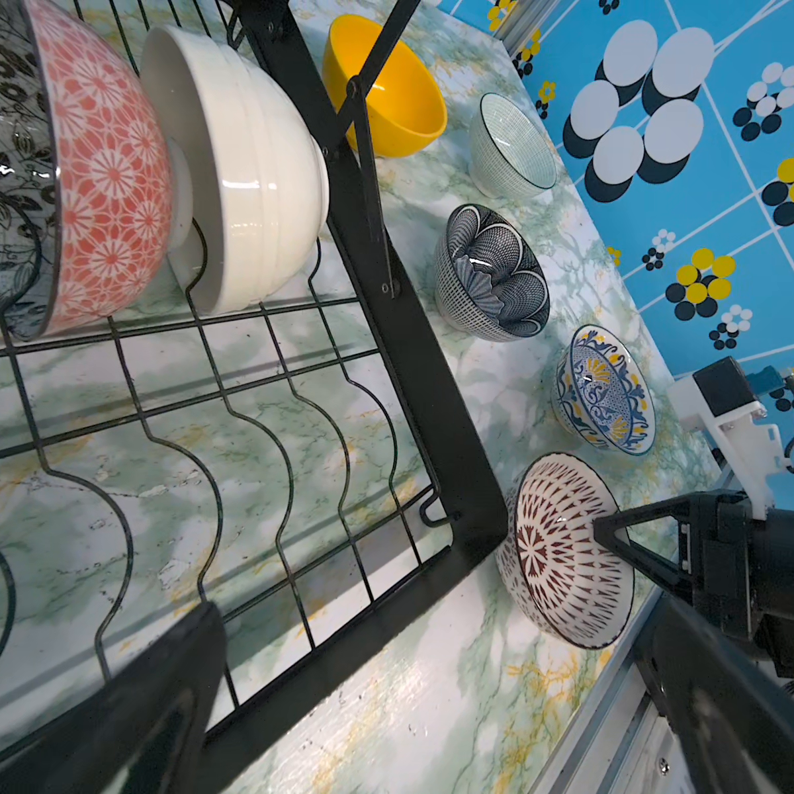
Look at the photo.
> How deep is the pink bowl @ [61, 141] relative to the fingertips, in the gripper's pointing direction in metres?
0.085 m
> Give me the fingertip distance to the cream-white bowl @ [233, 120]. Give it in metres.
0.178 m
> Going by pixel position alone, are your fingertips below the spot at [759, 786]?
no
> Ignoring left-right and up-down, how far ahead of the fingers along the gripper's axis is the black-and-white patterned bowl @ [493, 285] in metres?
0.328 m
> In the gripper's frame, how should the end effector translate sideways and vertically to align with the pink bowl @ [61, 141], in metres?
0.111 m to the left, 0.086 m up
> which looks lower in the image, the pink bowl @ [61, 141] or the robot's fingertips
the robot's fingertips
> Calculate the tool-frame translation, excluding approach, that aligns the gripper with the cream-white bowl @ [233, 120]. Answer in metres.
0.077 m to the left, 0.093 m up
